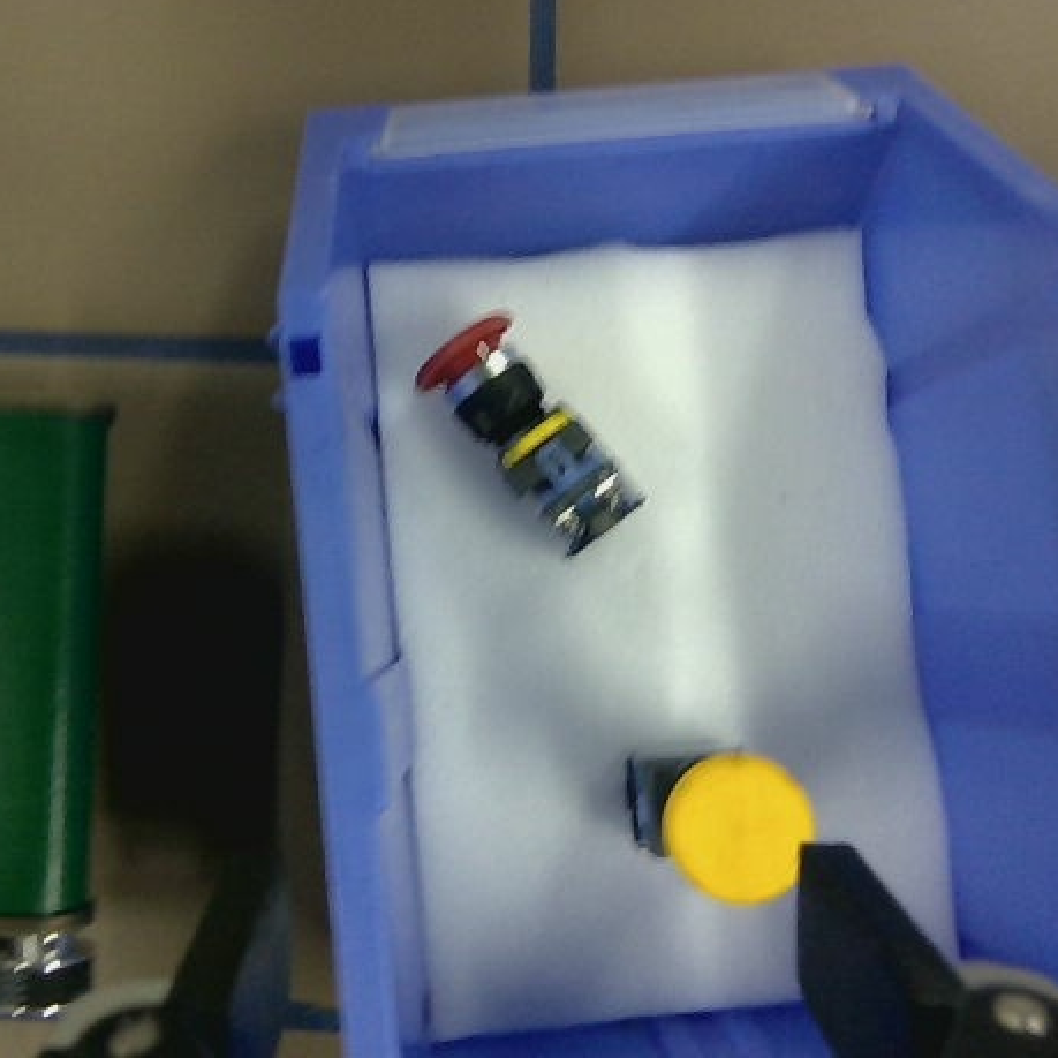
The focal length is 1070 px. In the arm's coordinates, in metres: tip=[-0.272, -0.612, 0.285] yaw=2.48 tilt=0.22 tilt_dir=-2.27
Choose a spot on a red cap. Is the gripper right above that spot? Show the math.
Red cap: pixel (462, 353)
Where the gripper would land: (491, 737)
Error right in the image ~ -0.008 m
Error up in the image ~ 0.131 m
Image right, in the arm's axes = (cos(yaw), sin(yaw)) = (cos(2.48), sin(2.48)) = (-0.789, 0.614)
Image up, in the arm's axes = (-sin(yaw), cos(yaw)) = (-0.614, -0.789)
Move = error right * image right + error up * image up = -0.008 * (-0.789, 0.614) + 0.131 * (-0.614, -0.789) = (-0.074, -0.108) m
Target = tip + move = (-0.272, -0.612) + (-0.074, -0.108) = (-0.346, -0.720) m
Distance to move = sqrt((-0.074)**2 + (-0.108)**2) = 0.131 m
Lined up (within 0.02 m)? 0.131 >= 0.02, so no
